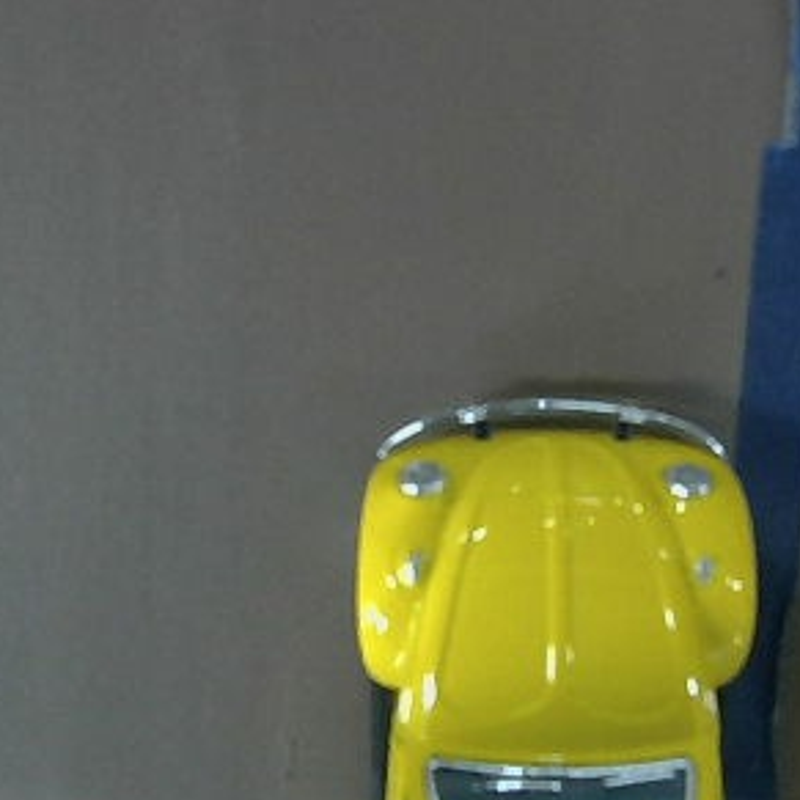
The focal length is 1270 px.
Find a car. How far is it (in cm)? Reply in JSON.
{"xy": [559, 551], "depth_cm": 14.4}
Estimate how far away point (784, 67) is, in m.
0.16
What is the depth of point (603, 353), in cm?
16.7
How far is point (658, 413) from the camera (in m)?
0.16
